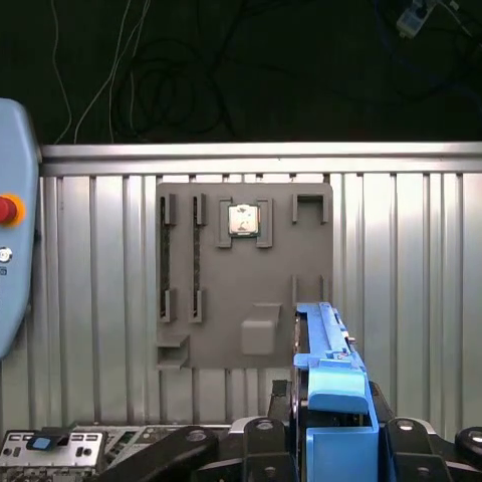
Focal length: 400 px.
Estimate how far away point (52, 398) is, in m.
0.47
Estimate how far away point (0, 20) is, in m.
1.29
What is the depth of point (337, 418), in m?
0.12
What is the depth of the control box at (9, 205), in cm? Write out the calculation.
Actual span ≈ 27.7 cm
Endpoints: (9, 99), (9, 347)
Span in pixels = 347 − 99 = 248 px
Depth = focal length × actual span / span in pixels = 400 × 27.7 / 248 = 44.7 cm
